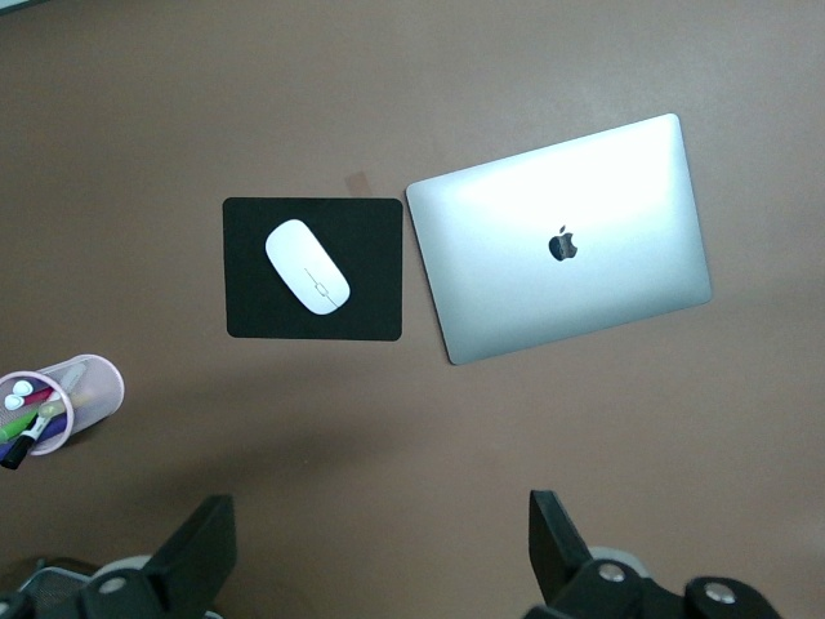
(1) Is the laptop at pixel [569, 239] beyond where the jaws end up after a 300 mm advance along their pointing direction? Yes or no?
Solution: yes
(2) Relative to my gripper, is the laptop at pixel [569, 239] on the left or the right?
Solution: right
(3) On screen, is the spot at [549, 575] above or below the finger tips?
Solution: below
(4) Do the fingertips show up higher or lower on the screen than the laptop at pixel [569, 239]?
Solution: lower
